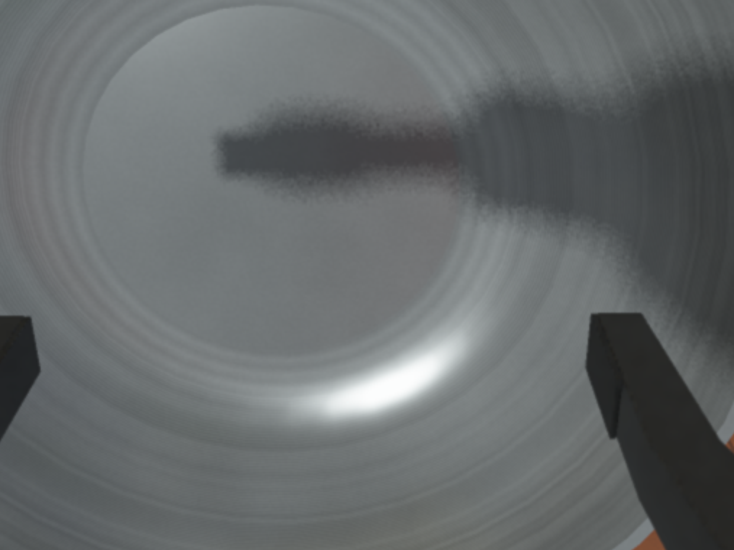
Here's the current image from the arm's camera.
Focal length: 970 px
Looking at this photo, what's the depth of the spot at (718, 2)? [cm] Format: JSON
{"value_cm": 14.8}
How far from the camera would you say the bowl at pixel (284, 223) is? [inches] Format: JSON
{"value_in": 8.3}
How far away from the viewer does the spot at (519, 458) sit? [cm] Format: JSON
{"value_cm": 21.6}
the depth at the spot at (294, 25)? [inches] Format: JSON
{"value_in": 7.5}
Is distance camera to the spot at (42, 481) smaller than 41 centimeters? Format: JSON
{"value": true}
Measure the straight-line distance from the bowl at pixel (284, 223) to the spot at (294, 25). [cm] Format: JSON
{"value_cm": 4.3}
